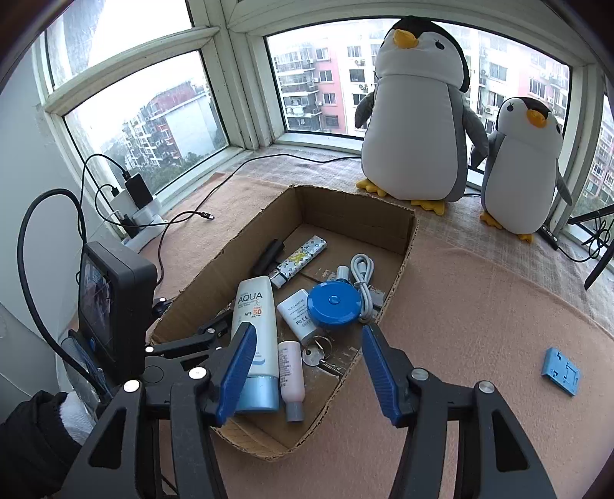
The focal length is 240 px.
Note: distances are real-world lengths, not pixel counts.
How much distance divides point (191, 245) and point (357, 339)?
29.5 centimetres

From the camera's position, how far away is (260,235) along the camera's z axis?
0.913 feet

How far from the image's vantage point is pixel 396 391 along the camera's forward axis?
2.70 inches

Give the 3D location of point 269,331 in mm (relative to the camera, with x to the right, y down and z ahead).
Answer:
(-35, 59, 206)

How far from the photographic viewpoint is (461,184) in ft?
0.941

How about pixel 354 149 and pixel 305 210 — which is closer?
pixel 305 210

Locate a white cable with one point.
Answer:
[363,276]

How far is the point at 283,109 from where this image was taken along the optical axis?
1.704ft

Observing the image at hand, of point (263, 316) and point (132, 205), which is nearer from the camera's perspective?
point (263, 316)

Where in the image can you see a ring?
(316, 354)

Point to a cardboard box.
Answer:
[399,268]

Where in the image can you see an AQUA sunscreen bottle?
(255, 322)

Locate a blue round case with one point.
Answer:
(332,304)

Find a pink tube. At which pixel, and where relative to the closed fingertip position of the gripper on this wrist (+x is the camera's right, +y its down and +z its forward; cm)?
[291,374], offset (-1.5, 5.3, 5.3)

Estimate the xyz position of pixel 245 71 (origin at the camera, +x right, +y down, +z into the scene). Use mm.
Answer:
(-148, -462, 406)

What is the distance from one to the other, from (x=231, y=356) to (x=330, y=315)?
12.0 cm

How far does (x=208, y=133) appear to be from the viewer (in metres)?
0.504

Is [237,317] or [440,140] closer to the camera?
[237,317]

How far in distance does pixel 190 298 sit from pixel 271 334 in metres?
0.092

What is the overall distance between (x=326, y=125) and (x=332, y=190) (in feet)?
1.089

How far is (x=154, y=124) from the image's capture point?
38.3cm

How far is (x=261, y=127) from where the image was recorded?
52.9cm

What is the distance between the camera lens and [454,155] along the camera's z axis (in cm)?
25.7
